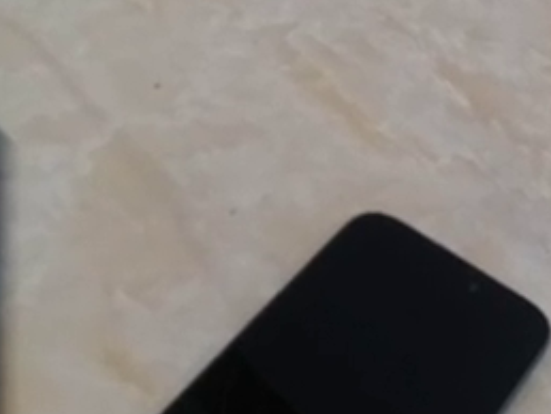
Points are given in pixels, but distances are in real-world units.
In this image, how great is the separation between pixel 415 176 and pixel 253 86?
0.210 feet

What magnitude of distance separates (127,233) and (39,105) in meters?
0.059

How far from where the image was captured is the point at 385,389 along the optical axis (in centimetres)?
29.0

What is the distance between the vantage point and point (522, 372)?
11.85 inches

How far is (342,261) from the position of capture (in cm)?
31.8

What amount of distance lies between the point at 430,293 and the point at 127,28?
5.82 inches

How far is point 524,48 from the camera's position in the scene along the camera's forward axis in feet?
1.378

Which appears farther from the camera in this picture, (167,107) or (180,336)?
(167,107)

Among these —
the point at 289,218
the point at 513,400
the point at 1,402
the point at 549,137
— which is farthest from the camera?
the point at 549,137

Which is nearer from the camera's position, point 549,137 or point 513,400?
point 513,400

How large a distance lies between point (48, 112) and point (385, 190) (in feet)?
0.366

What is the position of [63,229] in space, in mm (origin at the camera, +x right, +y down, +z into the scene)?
(-62, 6, 317)

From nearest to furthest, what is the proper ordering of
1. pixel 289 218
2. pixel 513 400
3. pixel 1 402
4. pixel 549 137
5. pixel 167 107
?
pixel 1 402
pixel 513 400
pixel 289 218
pixel 167 107
pixel 549 137

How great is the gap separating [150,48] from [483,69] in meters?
0.125

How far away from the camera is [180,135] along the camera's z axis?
1.155ft

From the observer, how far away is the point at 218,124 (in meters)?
0.359

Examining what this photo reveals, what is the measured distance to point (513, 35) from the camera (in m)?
0.424

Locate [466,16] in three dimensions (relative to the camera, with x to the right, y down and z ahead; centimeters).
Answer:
(7.5, -7.6, 42.7)

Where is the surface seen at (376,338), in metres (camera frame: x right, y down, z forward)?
(0.028, 0.037, 0.301)

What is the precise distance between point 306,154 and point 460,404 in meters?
0.105

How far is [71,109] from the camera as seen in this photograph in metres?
0.351

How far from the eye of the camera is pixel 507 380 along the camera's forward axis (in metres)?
0.298

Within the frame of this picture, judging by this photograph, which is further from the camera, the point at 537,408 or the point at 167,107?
the point at 167,107
